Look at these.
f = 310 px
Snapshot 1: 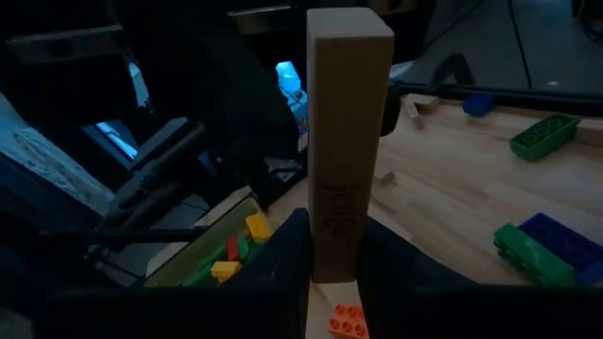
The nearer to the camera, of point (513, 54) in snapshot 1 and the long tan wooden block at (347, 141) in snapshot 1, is the long tan wooden block at (347, 141) in snapshot 1.
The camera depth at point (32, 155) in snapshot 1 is 3754 millimeters.
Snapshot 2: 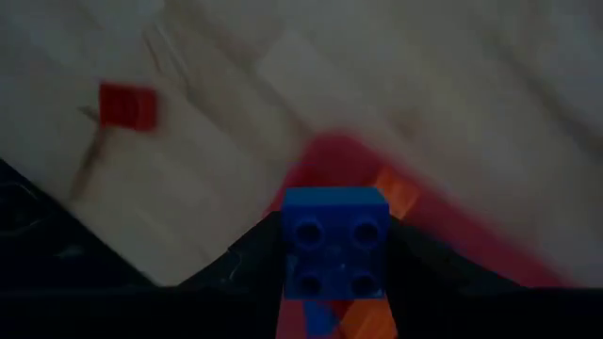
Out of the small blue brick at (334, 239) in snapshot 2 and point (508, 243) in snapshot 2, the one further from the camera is point (508, 243) in snapshot 2.
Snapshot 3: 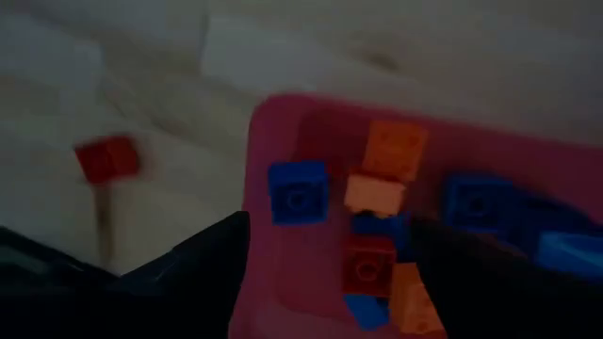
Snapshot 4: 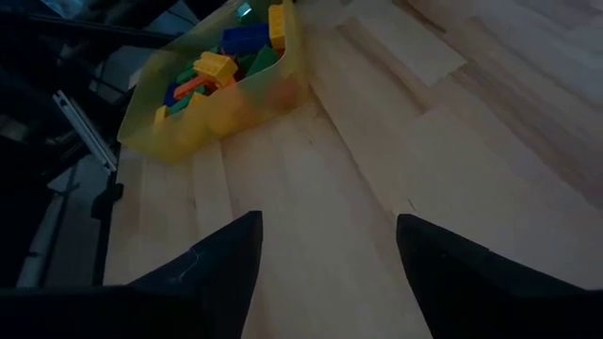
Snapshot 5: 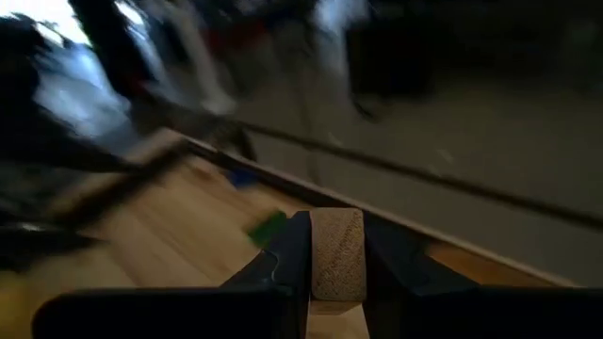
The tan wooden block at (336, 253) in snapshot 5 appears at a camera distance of 88 millimeters.
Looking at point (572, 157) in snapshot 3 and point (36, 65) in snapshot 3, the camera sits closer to point (572, 157) in snapshot 3.
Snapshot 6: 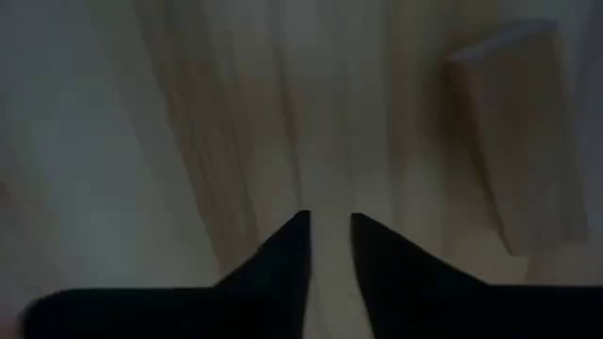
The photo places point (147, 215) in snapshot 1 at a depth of 910 millimeters.
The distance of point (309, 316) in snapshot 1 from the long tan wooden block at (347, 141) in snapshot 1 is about 363 millimeters.
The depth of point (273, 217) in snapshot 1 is 604 millimeters.
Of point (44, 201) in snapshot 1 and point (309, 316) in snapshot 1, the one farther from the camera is point (44, 201) in snapshot 1.
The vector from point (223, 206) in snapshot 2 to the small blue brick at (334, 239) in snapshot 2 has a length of 181 millimeters.
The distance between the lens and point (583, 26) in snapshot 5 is 2204 millimeters.
